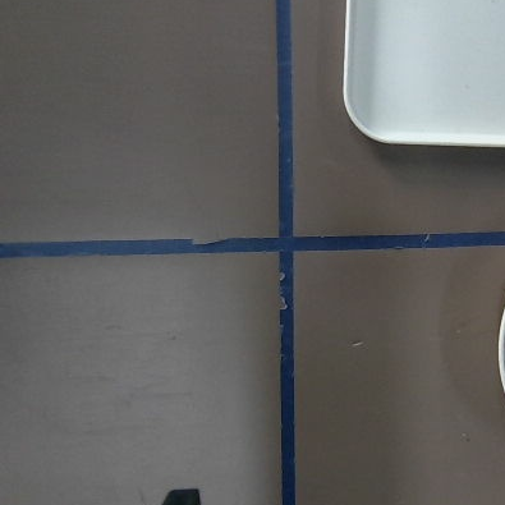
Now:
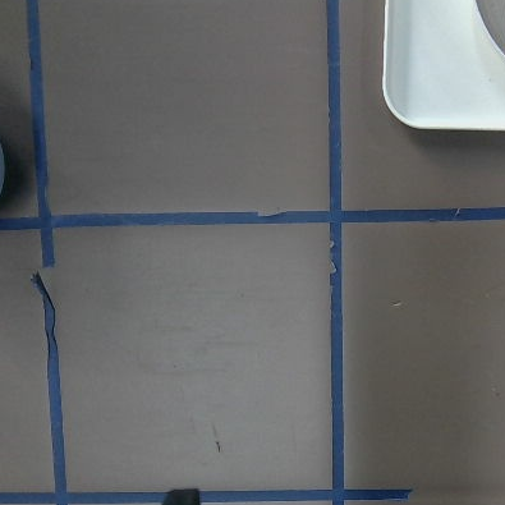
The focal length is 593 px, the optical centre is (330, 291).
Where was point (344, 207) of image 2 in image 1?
[296, 233]
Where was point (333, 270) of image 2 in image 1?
[283, 306]
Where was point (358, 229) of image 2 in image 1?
[313, 258]
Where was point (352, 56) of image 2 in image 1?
[304, 52]
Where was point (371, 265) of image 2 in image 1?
[328, 300]
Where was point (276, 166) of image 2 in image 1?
[213, 184]
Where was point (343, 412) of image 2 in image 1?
[295, 468]
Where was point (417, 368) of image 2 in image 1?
[380, 416]
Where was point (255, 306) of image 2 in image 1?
[189, 350]
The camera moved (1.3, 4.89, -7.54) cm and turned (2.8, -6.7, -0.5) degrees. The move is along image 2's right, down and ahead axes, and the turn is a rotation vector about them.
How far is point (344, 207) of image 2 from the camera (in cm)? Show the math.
Same point in image 1: (296, 233)
Lens distortion: small
Corrected for the turn = (296, 233) rotated by (-2.8, 6.7, 0.5) degrees = (366, 262)
Shift in y = 262 - 207 = 55 px
Pixels from centre = 262 - 291 = -29 px
Depth = (focal length * move down - pixels from centre * move ahead) / shift = (593 * 4.89 - (-29) * (-7.54)) / 55 = (2899.77 - 218.66) / 55 = 2681.11 / 55 = 48.7 cm
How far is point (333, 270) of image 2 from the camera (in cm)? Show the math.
Same point in image 1: (283, 306)
Lens distortion: small
Corrected for the turn = (283, 306) rotated by (-2.8, 6.7, 0.5) degrees = (352, 335)
Shift in y = 335 - 270 = 65 px
Pixels from centre = 335 - 291 = 44 px
Depth = (focal length * move down - pixels from centre * move ahead) / shift = (593 * 4.89 - 44 * (-7.54)) / 65 = (2899.77 - (-331.76)) / 65 = 3231.53 / 65 = 49.7 cm
